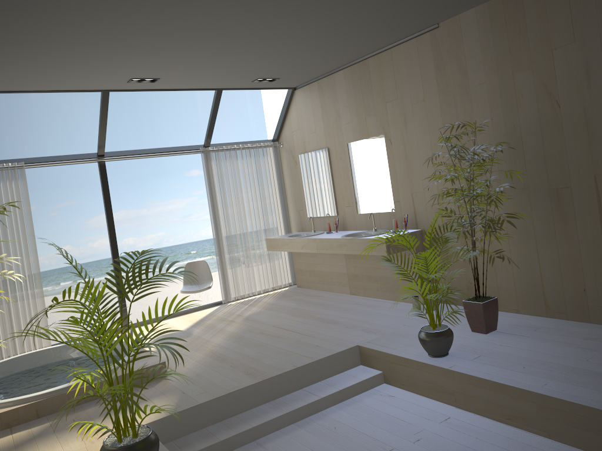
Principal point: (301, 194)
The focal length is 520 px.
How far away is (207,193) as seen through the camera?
22.5 ft

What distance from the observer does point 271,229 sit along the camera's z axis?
736 cm

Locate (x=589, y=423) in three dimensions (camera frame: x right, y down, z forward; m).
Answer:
(1.56, 1.24, 2.80)

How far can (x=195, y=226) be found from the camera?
17.0 metres

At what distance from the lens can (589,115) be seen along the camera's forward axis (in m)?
3.92

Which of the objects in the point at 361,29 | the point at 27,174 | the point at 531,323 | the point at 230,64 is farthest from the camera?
the point at 27,174

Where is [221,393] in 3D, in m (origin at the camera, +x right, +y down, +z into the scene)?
(-0.57, 1.44, 3.74)

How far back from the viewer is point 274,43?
4.83m

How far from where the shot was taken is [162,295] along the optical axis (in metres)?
16.5

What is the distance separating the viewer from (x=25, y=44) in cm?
392

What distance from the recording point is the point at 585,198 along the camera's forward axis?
4.02 metres

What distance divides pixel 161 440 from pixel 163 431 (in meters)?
0.06

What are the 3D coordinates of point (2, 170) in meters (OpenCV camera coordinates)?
(-3.20, -0.25, 5.57)

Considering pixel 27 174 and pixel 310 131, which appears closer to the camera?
pixel 310 131

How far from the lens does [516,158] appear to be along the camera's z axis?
14.7 feet

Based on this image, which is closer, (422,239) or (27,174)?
(422,239)

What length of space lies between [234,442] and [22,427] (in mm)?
1527

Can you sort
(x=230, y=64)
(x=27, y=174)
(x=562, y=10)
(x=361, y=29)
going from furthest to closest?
1. (x=27, y=174)
2. (x=230, y=64)
3. (x=361, y=29)
4. (x=562, y=10)

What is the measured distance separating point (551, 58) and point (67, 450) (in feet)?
14.4

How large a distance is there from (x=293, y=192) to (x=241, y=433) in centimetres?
429

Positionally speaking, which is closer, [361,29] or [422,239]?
[361,29]

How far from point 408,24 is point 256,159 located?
10.4 ft

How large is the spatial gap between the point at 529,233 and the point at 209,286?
11.6 feet
